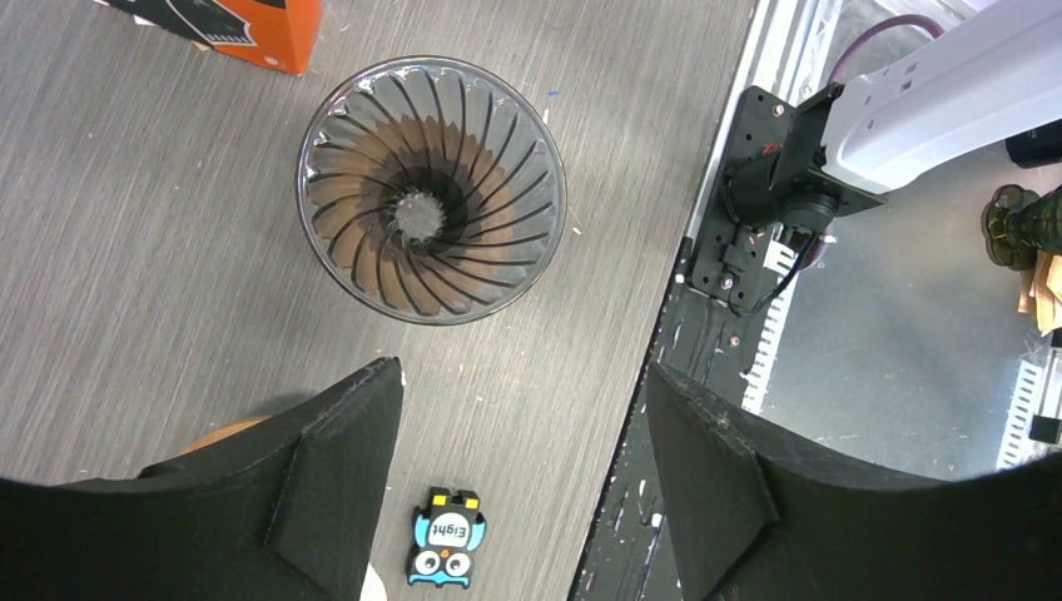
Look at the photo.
width of the filter, in cm? Leave out the unit.
Answer:
10.8
What is the depth value of the orange box, in cm? Leave out the unit.
Answer:
33.0
The filter at pixel x=430, y=187 to the orange box at pixel x=256, y=30, how far, in cm? Leave out the unit.
Answer:
16.2
